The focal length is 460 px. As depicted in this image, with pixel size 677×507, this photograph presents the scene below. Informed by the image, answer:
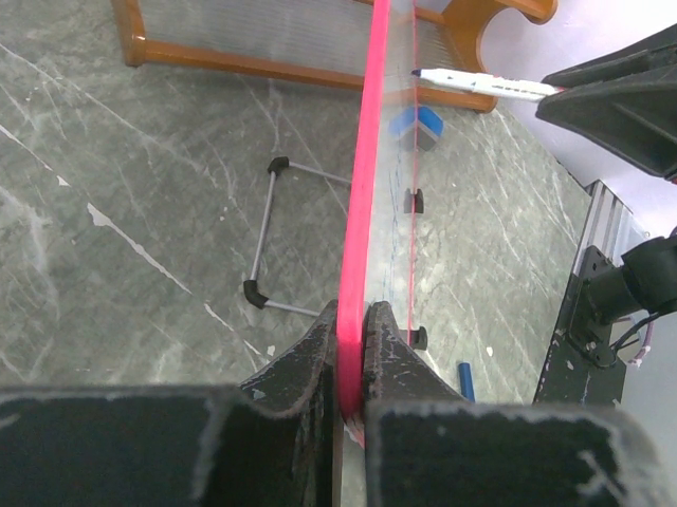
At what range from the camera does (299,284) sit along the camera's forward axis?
40.5 centimetres

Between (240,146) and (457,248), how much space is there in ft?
0.86

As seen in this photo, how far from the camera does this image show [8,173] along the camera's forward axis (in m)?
0.34

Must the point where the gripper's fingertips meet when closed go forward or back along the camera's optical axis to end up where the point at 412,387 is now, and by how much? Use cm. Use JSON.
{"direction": "back", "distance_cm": 6.8}

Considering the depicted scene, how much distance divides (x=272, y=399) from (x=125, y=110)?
15.50 inches

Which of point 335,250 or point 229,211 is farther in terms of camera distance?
point 335,250

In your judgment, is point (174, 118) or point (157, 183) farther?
point (174, 118)

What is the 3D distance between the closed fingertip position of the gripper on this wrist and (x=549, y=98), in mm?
162

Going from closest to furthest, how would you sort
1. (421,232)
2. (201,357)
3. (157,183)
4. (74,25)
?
(201,357), (157,183), (74,25), (421,232)

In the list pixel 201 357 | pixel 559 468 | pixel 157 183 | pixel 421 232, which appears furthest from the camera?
pixel 421 232

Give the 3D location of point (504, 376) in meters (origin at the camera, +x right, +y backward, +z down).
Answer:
(0.176, -0.470, 0.131)

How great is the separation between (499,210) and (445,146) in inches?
4.43

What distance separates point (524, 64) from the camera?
732mm

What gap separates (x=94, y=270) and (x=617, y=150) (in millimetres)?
344

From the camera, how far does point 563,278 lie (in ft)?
1.97

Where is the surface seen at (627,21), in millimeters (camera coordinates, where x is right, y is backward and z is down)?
(416, -618, -334)

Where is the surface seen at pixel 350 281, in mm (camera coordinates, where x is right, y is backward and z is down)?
(3, -118, 7)

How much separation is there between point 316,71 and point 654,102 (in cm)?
37.3

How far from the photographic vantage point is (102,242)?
0.34m

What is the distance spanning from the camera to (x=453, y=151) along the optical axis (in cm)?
60.3

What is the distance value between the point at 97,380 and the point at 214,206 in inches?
6.38

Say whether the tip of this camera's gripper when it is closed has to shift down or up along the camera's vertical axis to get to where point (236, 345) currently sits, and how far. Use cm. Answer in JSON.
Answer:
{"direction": "down", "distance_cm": 5.2}

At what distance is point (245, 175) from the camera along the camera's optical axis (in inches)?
16.87

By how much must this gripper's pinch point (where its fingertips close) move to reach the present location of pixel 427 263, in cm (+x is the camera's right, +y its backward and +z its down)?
(9.0, -34.1, -0.8)

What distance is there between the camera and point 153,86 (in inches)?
16.73

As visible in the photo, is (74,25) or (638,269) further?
(638,269)

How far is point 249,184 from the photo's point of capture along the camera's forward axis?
0.43 meters
